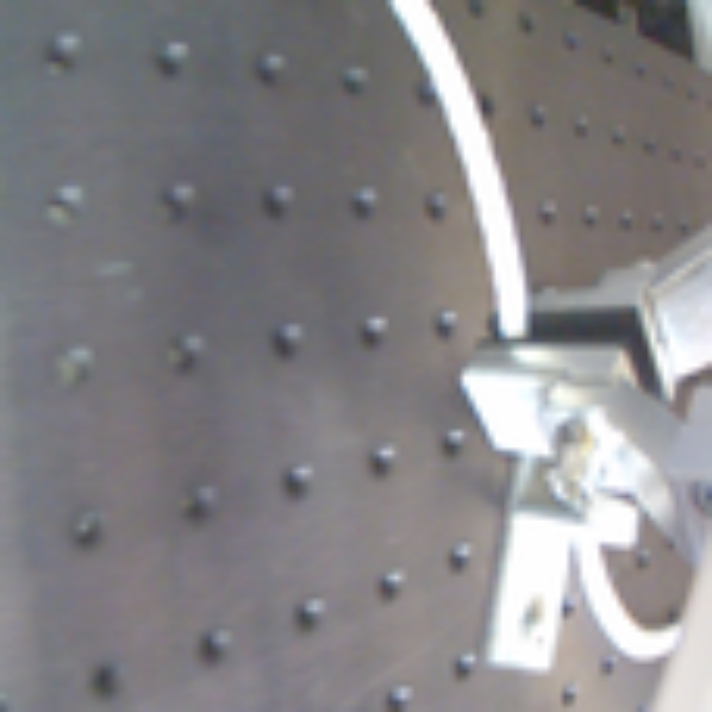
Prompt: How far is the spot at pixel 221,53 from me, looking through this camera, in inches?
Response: 5.5 in.

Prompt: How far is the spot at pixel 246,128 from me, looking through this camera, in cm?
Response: 14.4 cm.

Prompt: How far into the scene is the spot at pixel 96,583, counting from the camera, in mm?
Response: 121 mm.

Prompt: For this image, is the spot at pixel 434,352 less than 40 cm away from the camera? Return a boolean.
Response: True

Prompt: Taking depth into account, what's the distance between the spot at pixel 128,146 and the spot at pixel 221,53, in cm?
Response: 2.8 cm.

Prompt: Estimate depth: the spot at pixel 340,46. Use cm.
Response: 15.9 cm.

